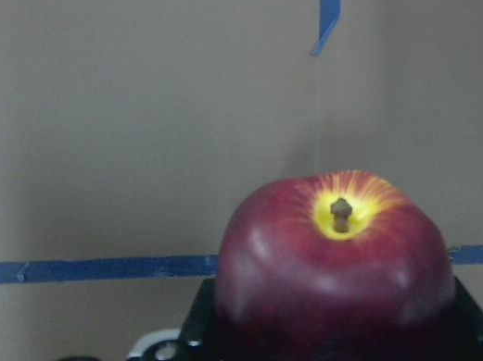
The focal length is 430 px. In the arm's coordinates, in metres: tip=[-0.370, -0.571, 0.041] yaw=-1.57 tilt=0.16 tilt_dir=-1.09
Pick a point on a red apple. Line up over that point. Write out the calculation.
Red apple: at (352, 282)
Going straight down, the gripper lands at: (327, 294)
Gap right in the image ≈ 0.006 m
Gap up in the image ≈ 0.009 m
Image right, in the arm's axes = (cos(yaw), sin(yaw)) = (cos(-1.57), sin(-1.57)) = (0.001, -1.000)
Image up, in the arm's axes = (-sin(yaw), cos(yaw)) = (1.000, 0.001)
Move = gap right · image right + gap up · image up = 0.006 · (0.001, -1.000) + 0.009 · (1.000, 0.001) = (0.009, -0.006) m
Target = tip + move = (-0.370, -0.571) + (0.009, -0.006) = (-0.361, -0.577) m
Length of the move = √(0.009² + (-0.006)²) = 0.011 m
Lined up to begin with (within 0.02 m)? 0.011 < 0.02, so yes
